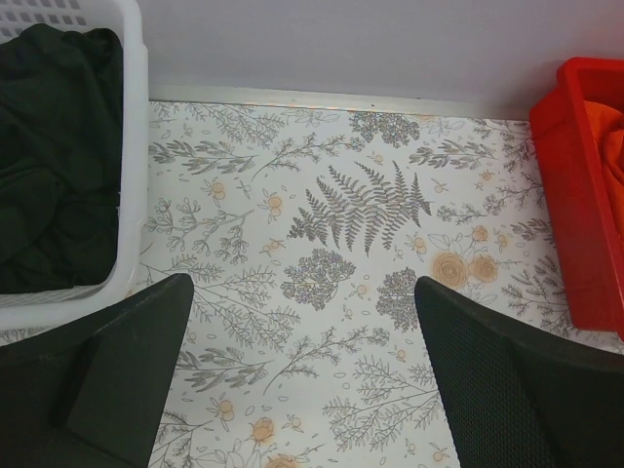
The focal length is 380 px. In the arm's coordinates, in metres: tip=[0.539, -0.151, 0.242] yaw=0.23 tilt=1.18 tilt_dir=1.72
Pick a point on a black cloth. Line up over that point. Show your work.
Black cloth: pixel (61, 78)
Going straight down, the gripper lands at: (259, 323)
Offset right in the image ≈ -0.174 m
Offset up in the image ≈ 0.186 m
Image right, in the arm's axes = (cos(yaw), sin(yaw)) = (cos(0.23), sin(0.23)) = (0.974, 0.228)
Image up, in the arm's axes = (-sin(yaw), cos(yaw)) = (-0.228, 0.974)
Move = offset right * image right + offset up * image up = -0.174 * (0.974, 0.228) + 0.186 * (-0.228, 0.974) = (-0.212, 0.141) m
New position = tip + move = (0.539, -0.151) + (-0.212, 0.141) = (0.327, -0.010) m
Length of the move = sqrt((-0.212)^2 + 0.141^2) = 0.255 m
Lined up already (within 0.02 m)? 0.255 >= 0.02, so no
